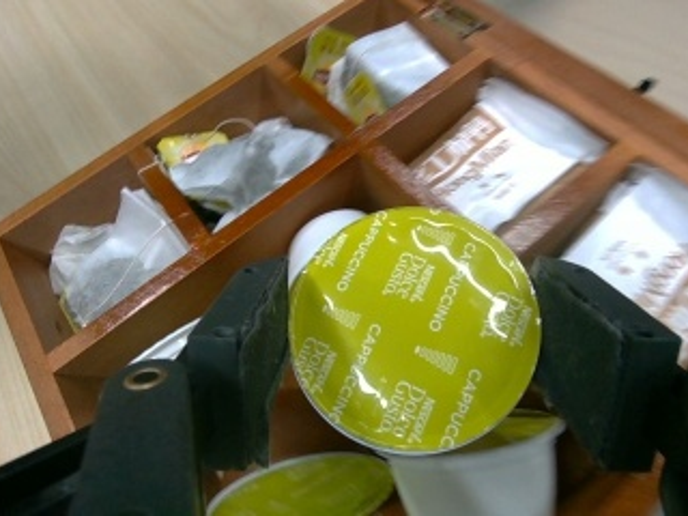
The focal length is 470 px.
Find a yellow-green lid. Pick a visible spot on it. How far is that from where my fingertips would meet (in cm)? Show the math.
Where the fingertips would meet: pixel (403, 284), depth ≈ 11.2 cm
Yellow-green lid: pixel (416, 325), depth ≈ 8.8 cm
Forward = object depth - fingertip depth = 8.8 - 11.2 = -2.4 cm
Right of the fingertips ≈ 0.0 cm
Down from the fingertips ≈ 0.6 cm
Distance = sqrt(forward^2 + right^2 + down^2) = sqrt((-2.4)^2 + 0.0^2 + 0.6^2) = 2.5 cm
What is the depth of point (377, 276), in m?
0.090
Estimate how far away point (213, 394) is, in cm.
6.8
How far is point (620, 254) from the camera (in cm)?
14.1
